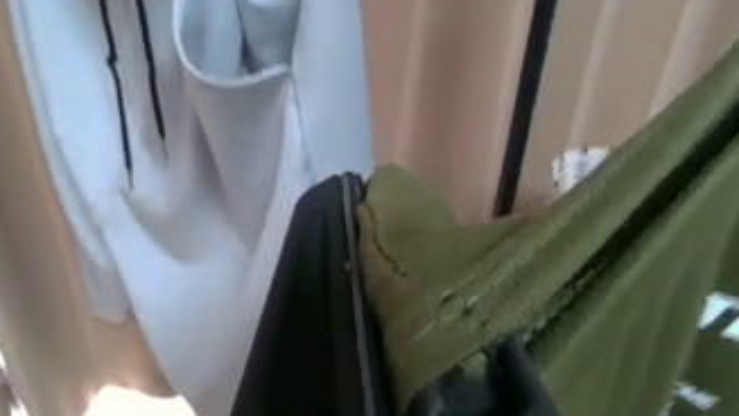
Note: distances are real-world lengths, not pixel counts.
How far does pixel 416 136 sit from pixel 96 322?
52.3 centimetres

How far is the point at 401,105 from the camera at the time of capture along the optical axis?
0.973 meters

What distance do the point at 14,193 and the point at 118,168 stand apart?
11.48 inches

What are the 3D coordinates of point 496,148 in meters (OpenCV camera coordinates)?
(0.182, -0.088, 1.109)

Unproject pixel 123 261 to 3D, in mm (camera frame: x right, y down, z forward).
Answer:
(-223, 47, 649)

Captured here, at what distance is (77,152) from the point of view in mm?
632

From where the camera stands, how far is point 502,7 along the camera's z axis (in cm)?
95.9

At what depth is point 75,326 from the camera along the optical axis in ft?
3.338

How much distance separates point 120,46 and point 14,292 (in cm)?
51.0

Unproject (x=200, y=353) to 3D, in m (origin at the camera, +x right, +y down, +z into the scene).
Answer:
(-0.154, 0.131, 0.653)

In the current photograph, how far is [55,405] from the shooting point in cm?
104.7

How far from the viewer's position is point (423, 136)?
1026 mm

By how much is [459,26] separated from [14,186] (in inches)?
22.61

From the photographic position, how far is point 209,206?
0.562 metres

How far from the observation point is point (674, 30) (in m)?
1.151

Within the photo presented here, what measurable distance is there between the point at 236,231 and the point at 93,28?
21.2cm

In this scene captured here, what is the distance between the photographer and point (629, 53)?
3.722 feet
